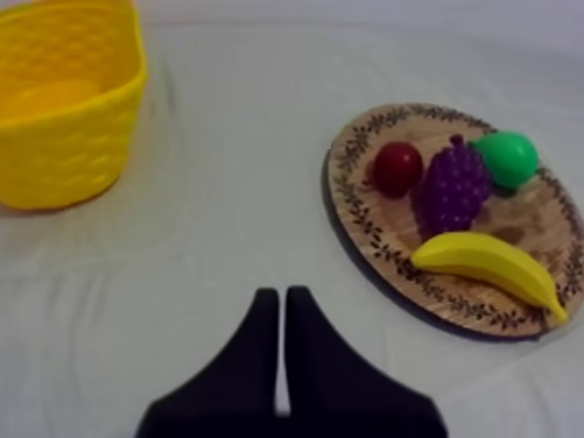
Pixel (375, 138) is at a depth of 47.9 centimetres.
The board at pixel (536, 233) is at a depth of 42.5 centimetres.
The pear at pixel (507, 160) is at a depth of 45.7 centimetres.
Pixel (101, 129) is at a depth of 32.8 centimetres.
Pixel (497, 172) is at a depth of 46.6 centimetres.
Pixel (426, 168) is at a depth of 46.9 centimetres.
